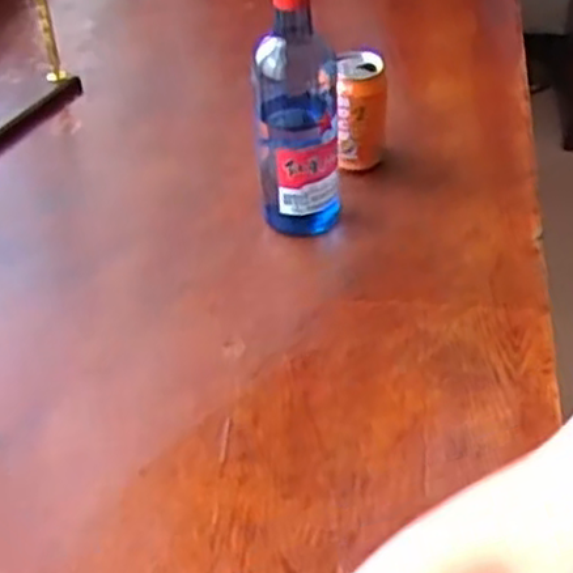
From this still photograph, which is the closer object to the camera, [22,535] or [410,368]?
[22,535]

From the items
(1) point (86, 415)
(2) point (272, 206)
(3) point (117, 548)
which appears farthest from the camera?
(2) point (272, 206)

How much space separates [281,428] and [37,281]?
0.984ft

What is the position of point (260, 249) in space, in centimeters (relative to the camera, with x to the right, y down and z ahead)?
(-2.4, -3.6, 90.2)

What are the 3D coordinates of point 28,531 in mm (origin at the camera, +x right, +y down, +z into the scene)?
(-180, 171, 684)

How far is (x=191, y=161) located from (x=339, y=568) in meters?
0.512

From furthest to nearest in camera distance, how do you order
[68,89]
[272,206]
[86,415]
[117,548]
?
[68,89]
[272,206]
[86,415]
[117,548]

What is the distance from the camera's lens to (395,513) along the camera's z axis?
0.690 meters

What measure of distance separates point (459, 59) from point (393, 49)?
9.5 cm

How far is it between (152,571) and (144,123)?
22.86 inches

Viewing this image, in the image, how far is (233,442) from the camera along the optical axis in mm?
740

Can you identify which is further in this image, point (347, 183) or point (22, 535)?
point (347, 183)

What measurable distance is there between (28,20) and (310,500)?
89.8cm

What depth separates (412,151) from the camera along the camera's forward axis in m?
1.020

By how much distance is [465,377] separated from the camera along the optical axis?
0.777 meters

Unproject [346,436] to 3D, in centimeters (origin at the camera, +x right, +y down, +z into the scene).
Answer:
(4.7, 11.7, 74.5)

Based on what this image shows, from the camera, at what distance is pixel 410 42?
3.802 ft

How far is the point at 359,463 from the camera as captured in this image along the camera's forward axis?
725 mm

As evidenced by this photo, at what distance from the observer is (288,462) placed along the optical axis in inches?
28.66

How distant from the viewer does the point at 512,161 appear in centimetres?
100.4

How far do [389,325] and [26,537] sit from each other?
1.108ft

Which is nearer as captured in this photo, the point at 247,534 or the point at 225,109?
the point at 247,534

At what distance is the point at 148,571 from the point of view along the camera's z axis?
0.667 meters
